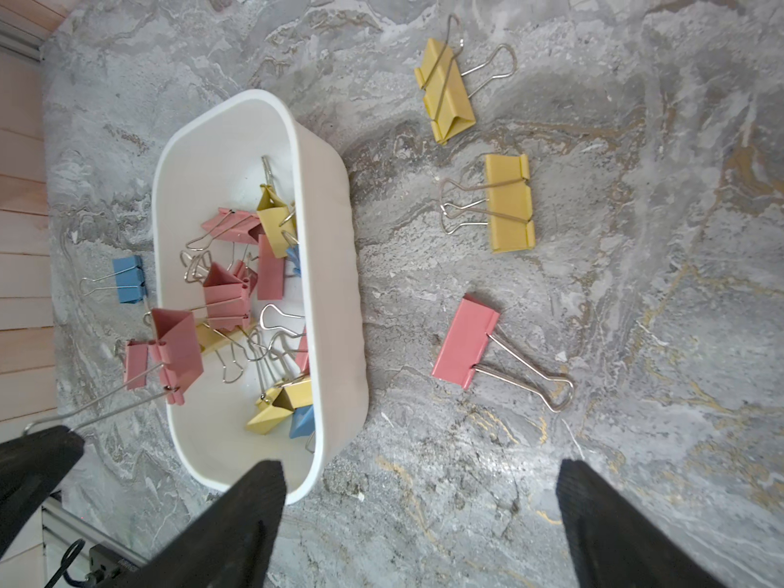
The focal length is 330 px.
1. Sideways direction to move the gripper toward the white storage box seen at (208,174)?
left
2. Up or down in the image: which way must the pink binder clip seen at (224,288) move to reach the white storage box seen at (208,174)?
up
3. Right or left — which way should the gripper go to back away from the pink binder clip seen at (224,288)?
right
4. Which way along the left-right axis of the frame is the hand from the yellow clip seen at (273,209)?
right
